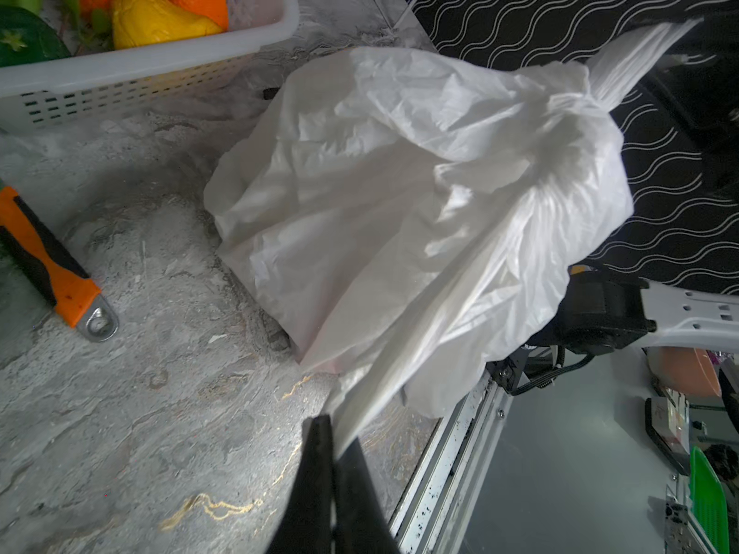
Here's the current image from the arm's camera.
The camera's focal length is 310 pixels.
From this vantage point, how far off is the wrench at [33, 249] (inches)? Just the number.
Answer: 7.4
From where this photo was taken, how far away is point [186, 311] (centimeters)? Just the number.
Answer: 25.1
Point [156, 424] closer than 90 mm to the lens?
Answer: nope
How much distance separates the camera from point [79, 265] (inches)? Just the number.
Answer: 8.2
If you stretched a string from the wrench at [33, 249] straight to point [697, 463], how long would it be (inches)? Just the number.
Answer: 42.2
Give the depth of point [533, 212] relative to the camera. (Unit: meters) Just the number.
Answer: 0.128
